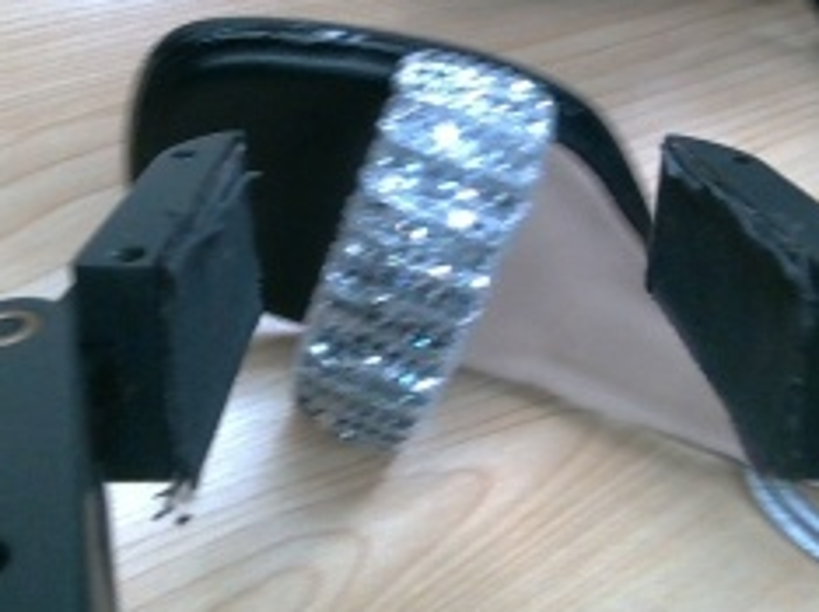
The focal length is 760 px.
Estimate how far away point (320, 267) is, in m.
0.169
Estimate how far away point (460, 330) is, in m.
0.146
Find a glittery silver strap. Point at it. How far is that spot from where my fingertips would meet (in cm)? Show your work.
Where the fingertips would meet: pixel (439, 170), depth: about 10.8 cm
Glittery silver strap: pixel (439, 204), depth: about 13.3 cm
Ahead = object depth - fingertip depth = 13.3 - 10.8 = 2.5 cm
Right of the fingertips: about 0.1 cm
Down from the fingertips: about 0.5 cm
Total distance = sqrt(ahead^2 + right^2 + down^2) = sqrt(2.5^2 + 0.1^2 + 0.5^2) = 2.6 cm
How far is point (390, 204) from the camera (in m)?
0.134
